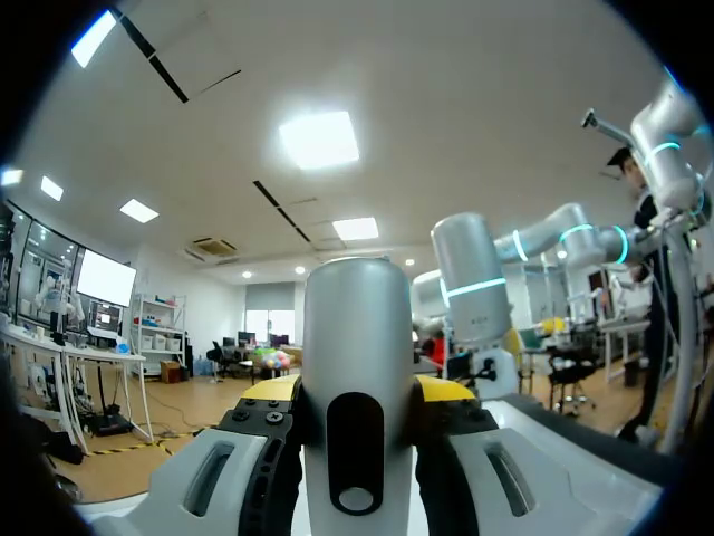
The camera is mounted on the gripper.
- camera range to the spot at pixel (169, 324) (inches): 141.0
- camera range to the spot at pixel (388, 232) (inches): 147.3
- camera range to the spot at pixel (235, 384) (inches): 148.1
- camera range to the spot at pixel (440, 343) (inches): 159.8
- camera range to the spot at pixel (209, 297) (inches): 186.1
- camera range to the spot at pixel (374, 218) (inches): 129.7
